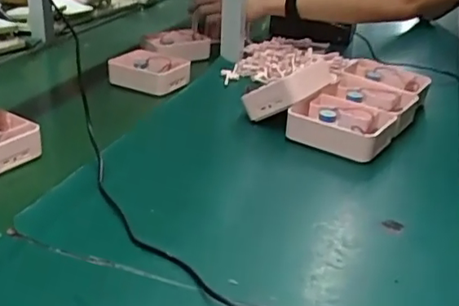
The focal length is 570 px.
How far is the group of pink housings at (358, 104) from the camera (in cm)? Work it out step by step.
Endpoints: (286, 137), (430, 79)
True size: about 23.4 cm
Size in the image = sqrt((430 - 286)^2 + (137 - 79)^2) = 155 px
Depth = focal length * true size / size in the image = 570 * 23.4 / 155 = 86.1 cm
